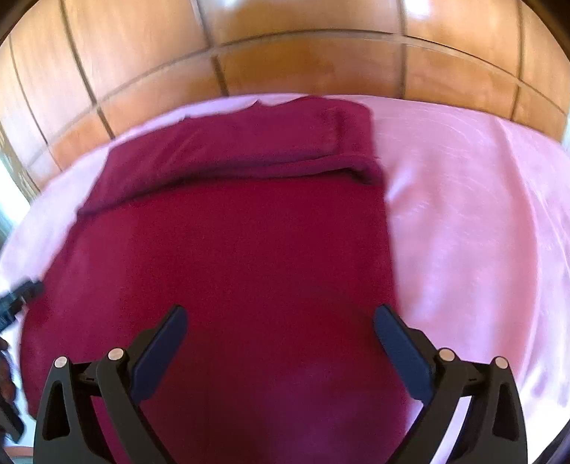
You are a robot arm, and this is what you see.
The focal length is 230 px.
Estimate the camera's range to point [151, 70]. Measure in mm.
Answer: About 366 mm.
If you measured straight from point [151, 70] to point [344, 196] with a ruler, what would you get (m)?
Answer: Roughly 0.531 m.
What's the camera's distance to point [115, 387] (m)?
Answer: It's about 0.043 m away.
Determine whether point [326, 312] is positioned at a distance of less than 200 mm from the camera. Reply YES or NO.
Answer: YES
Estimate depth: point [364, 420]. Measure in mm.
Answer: 80 mm or so.
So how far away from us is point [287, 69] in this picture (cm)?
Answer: 38.4 cm or so.
